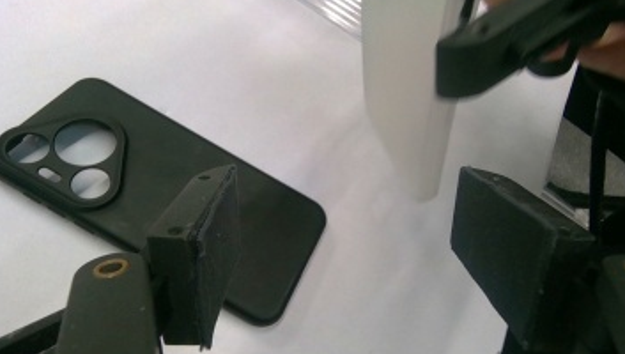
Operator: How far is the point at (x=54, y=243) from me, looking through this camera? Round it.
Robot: about 18 cm
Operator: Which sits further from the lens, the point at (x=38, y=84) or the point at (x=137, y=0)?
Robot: the point at (x=137, y=0)
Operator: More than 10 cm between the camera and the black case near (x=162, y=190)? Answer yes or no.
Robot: yes
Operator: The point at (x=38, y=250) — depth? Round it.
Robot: about 18 cm
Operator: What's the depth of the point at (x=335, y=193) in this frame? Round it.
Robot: about 24 cm
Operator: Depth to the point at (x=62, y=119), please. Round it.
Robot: about 20 cm
